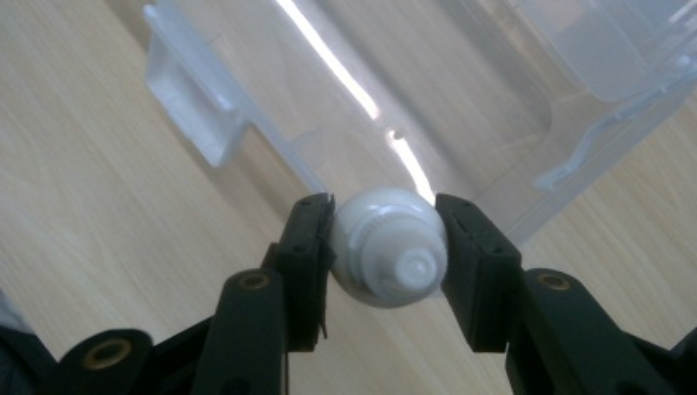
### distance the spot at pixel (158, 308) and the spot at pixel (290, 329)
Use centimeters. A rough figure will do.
22 cm

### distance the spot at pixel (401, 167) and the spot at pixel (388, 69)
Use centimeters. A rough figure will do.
7 cm

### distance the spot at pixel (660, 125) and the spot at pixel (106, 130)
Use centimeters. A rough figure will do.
42 cm

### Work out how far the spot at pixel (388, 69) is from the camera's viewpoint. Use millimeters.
267 mm

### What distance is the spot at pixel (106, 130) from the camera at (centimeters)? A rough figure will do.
25 cm

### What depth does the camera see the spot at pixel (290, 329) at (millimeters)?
76 mm

